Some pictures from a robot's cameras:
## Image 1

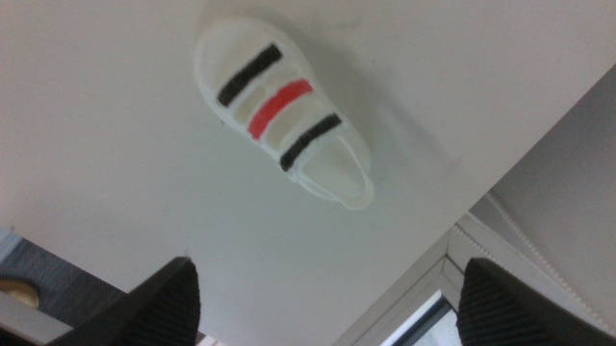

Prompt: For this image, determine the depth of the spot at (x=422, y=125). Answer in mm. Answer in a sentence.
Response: The distance from the camera to the spot at (x=422, y=125) is 275 mm.

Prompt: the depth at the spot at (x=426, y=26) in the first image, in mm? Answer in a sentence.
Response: The estimated depth of the spot at (x=426, y=26) in the first image from the camera is 252 mm.

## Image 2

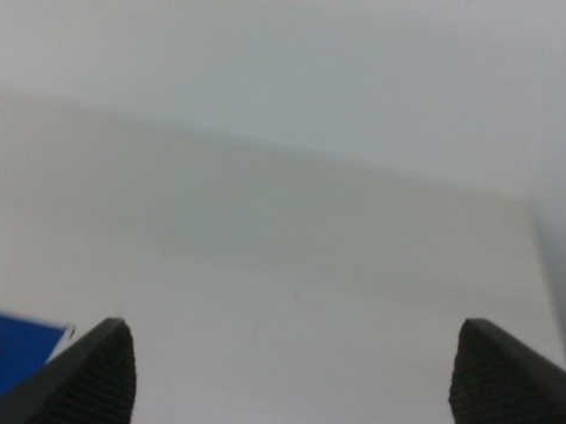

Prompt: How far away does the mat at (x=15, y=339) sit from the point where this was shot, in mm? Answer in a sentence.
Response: By my estimate, the mat at (x=15, y=339) is 387 mm from the camera.

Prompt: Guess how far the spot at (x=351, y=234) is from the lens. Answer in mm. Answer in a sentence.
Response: The camera is separated from the spot at (x=351, y=234) by 541 mm.

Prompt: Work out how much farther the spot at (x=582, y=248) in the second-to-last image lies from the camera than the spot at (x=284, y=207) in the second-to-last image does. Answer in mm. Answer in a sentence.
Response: Measured from the camera, the spot at (x=582, y=248) in the second-to-last image sits behind the spot at (x=284, y=207) in the second-to-last image by 94 mm.

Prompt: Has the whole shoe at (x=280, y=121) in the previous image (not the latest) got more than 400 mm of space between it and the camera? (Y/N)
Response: N

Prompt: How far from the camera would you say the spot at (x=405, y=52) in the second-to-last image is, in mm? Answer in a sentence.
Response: From the lens, the spot at (x=405, y=52) in the second-to-last image is about 254 mm away.

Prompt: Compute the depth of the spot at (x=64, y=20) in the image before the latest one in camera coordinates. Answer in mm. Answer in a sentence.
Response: The camera is separated from the spot at (x=64, y=20) in the image before the latest one by 214 mm.

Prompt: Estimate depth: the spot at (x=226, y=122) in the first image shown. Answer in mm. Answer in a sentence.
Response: By my estimate, the spot at (x=226, y=122) in the first image shown is 237 mm from the camera.

